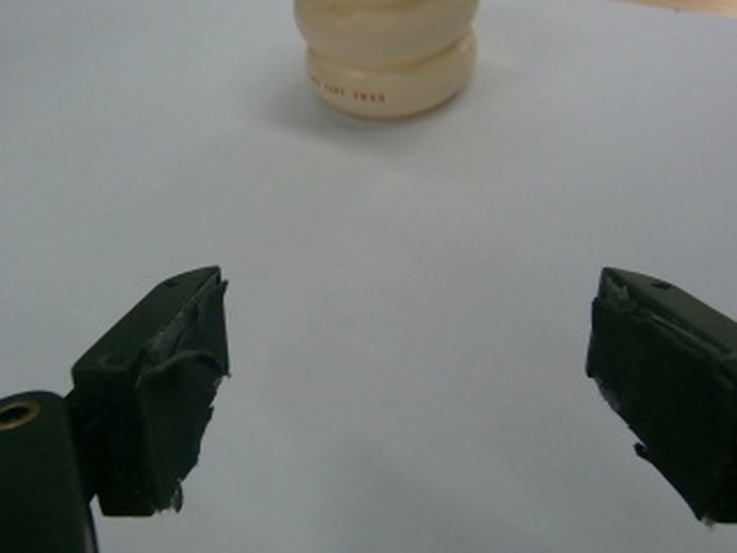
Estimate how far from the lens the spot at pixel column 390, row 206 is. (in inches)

I'd estimate 9.8 inches.

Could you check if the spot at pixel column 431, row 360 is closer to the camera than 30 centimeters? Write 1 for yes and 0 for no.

1

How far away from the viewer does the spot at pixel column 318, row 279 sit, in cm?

That's 22.5 centimeters.

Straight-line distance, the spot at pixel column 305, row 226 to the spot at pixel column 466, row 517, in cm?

Around 14.7 centimeters.

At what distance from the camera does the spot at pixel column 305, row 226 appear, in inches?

Maybe 9.7 inches.

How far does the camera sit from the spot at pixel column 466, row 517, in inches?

6.3 inches, roughly.

